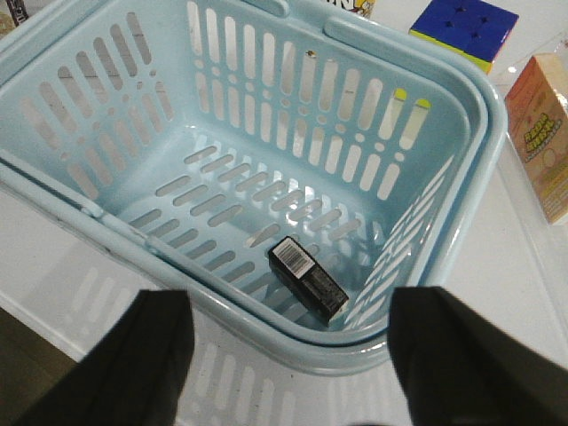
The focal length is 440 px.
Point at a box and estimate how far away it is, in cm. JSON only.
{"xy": [537, 104], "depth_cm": 44.4}
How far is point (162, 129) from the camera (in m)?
0.459
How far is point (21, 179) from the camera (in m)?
0.240
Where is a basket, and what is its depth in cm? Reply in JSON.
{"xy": [193, 132], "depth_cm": 48.3}
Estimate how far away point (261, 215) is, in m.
0.435
